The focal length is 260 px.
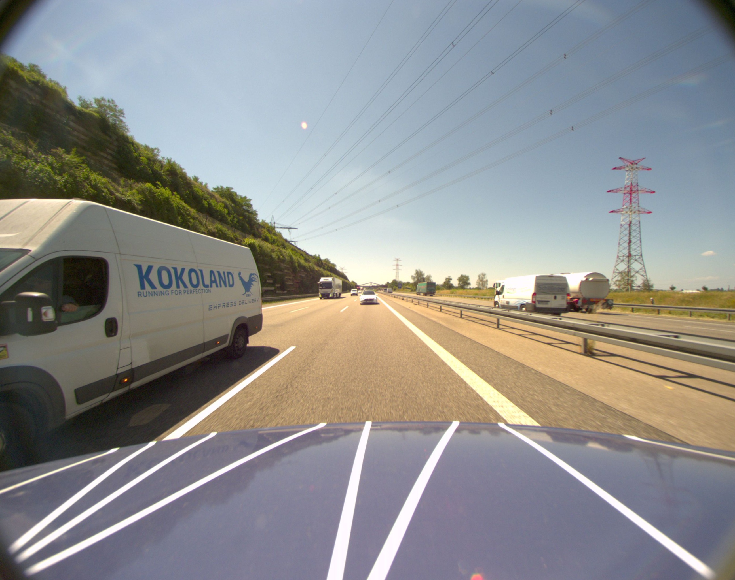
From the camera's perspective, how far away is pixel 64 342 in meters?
2.41

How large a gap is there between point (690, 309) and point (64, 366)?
98.8 ft

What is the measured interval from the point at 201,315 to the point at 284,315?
42.2 ft

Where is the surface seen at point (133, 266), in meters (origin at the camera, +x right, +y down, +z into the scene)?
(-3.11, -0.35, 3.41)

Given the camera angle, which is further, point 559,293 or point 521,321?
point 559,293

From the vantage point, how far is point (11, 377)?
218 centimetres

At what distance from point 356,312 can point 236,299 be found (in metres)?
12.7

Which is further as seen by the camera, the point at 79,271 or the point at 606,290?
the point at 606,290

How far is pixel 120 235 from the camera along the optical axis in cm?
335

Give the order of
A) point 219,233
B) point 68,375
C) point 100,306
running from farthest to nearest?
point 219,233, point 100,306, point 68,375

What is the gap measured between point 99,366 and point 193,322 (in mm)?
1553

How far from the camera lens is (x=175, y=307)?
4.03 metres

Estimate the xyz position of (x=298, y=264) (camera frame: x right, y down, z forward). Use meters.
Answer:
(-17.12, -7.04, 63.06)

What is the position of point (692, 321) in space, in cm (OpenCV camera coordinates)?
(2084, 182, 1664)

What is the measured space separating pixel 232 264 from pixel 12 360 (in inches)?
153

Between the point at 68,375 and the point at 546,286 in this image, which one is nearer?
the point at 68,375

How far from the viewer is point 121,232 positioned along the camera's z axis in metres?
3.36

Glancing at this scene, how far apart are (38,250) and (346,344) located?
20.3 feet

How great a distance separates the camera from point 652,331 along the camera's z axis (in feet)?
35.6

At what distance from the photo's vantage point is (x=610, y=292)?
11491 millimetres

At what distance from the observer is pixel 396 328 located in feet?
35.2

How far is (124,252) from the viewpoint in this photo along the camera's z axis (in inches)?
131

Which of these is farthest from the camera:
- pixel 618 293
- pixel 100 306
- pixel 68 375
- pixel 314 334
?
pixel 618 293
